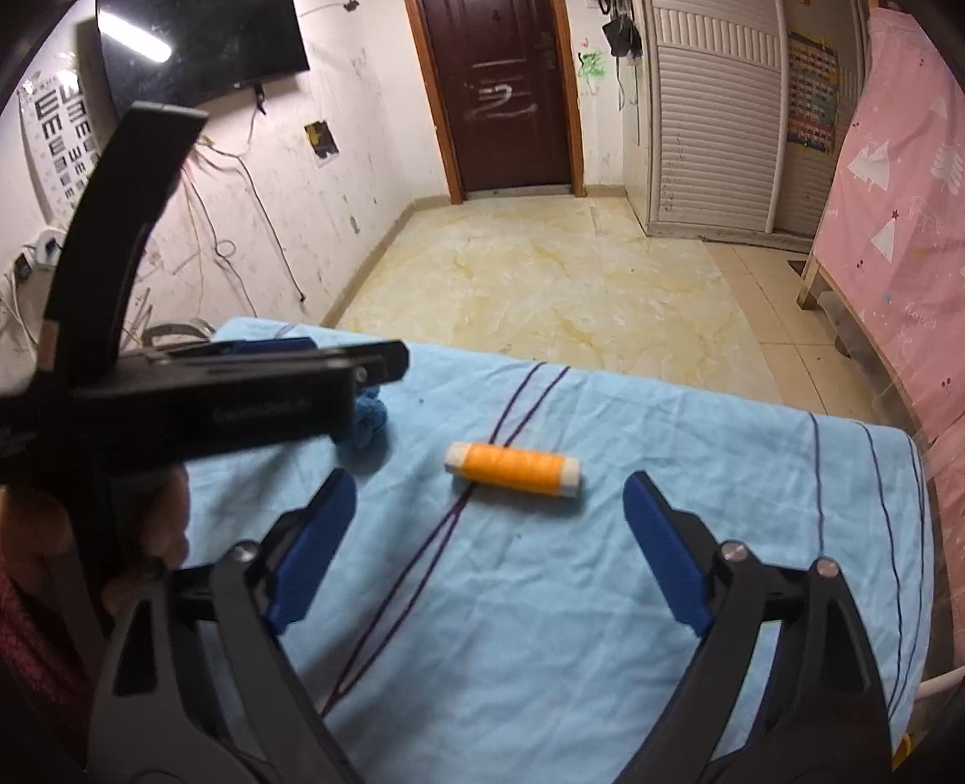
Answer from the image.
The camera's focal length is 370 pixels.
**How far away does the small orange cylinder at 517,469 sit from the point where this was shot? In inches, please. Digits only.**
5.9

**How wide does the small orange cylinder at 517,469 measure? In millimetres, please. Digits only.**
17

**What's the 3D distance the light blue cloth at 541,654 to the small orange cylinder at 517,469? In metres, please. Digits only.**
0.077

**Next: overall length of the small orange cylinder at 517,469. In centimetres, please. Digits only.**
5.7

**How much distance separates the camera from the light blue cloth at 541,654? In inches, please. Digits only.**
4.3

